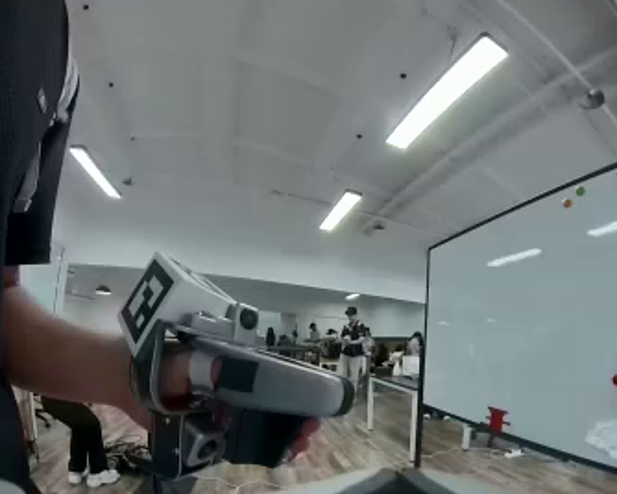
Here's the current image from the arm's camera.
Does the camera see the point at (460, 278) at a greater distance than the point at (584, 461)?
yep
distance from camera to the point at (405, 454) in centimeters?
roughly 220 cm
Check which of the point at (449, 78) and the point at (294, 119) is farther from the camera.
the point at (294, 119)
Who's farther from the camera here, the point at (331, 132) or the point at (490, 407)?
the point at (331, 132)
